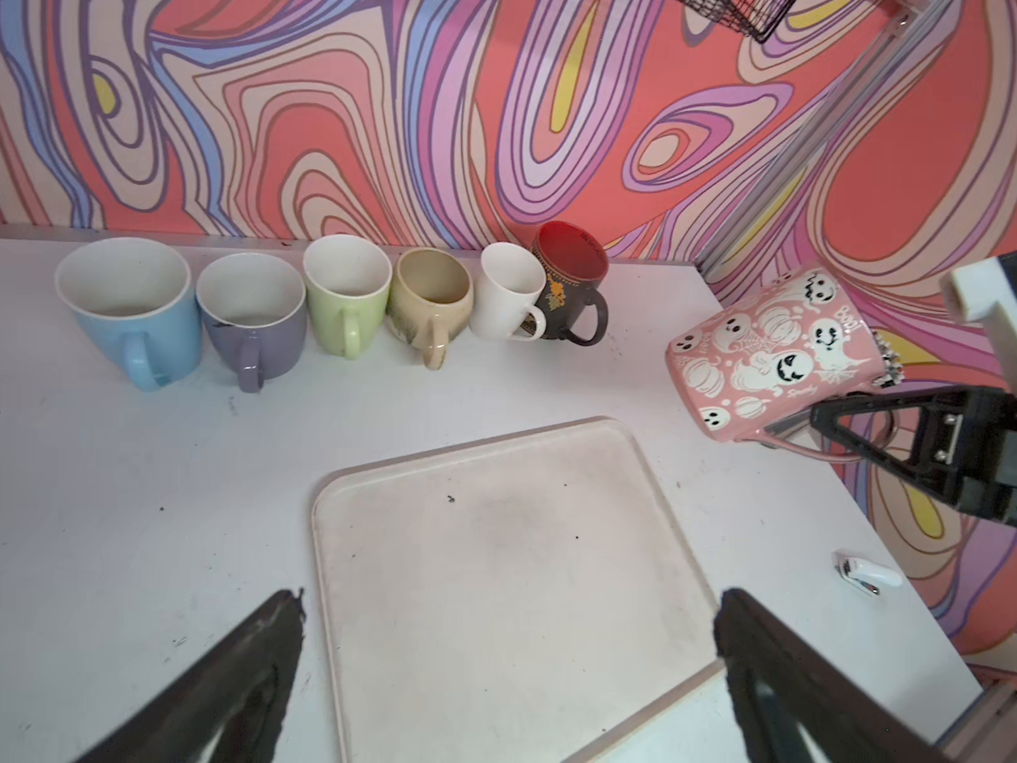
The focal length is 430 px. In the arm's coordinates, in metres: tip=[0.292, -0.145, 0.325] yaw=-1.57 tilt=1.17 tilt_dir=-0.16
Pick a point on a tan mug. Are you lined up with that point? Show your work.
Tan mug: at (430, 304)
Where the gripper would land if lowered straight down: (364, 708)
Offset right in the picture ~ -0.004 m
Offset up in the picture ~ 0.315 m
Picture right, in the arm's axes = (cos(yaw), sin(yaw)) = (cos(-1.57), sin(-1.57)) = (0.001, -1.000)
Picture up, in the arm's axes = (-sin(yaw), cos(yaw)) = (1.000, 0.001)
Move = offset right * picture right + offset up * picture up = -0.004 * (0.001, -1.000) + 0.315 * (1.000, 0.001) = (0.315, 0.004) m
Target = tip + move = (0.292, -0.145) + (0.315, 0.004) = (0.607, -0.141) m
Distance to move = sqrt(0.315**2 + 0.004**2) = 0.315 m
Lined up (within 0.02 m)? 0.315 >= 0.02, so no
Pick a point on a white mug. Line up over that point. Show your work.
White mug: at (506, 294)
Where the gripper would land if lowered straight down: (364, 708)
Offset right in the picture ~ 0.078 m
Offset up in the picture ~ 0.350 m
Picture right, in the arm's axes = (cos(yaw), sin(yaw)) = (cos(-1.57), sin(-1.57)) = (0.001, -1.000)
Picture up, in the arm's axes = (-sin(yaw), cos(yaw)) = (1.000, 0.001)
Move = offset right * picture right + offset up * picture up = 0.078 * (0.001, -1.000) + 0.350 * (1.000, 0.001) = (0.350, -0.078) m
Target = tip + move = (0.292, -0.145) + (0.350, -0.078) = (0.642, -0.223) m
Distance to move = sqrt(0.350**2 + (-0.078)**2) = 0.359 m
Lined up to begin with (within 0.02 m)? 0.359 >= 0.02, so no
